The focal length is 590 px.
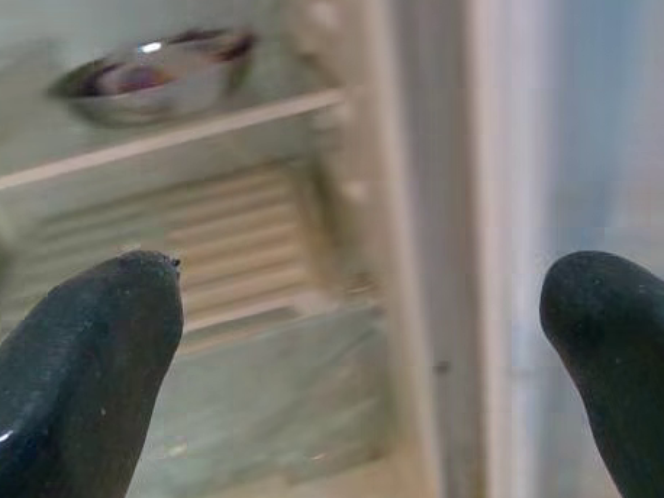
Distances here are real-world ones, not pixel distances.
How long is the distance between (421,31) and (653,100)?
0.326ft

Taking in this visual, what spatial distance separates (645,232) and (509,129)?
0.104 metres

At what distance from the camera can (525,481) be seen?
286mm

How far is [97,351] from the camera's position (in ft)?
0.223

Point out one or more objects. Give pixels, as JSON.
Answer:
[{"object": "steel bowl", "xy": [152, 76]}]

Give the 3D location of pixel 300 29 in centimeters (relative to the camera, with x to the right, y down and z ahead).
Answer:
(-2.4, -16.6, 44.6)

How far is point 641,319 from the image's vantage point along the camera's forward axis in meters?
0.077

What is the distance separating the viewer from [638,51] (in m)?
0.218

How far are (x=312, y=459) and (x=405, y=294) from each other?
0.894ft

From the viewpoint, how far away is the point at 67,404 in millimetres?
62

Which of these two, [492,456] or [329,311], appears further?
[329,311]

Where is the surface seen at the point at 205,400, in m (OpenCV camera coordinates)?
(-0.109, 0.130, 0.509)

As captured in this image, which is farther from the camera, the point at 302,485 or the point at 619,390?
the point at 302,485

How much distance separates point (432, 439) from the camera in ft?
1.542

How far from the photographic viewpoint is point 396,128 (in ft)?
1.024

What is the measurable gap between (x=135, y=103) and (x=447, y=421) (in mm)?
308

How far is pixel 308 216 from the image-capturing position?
0.556m
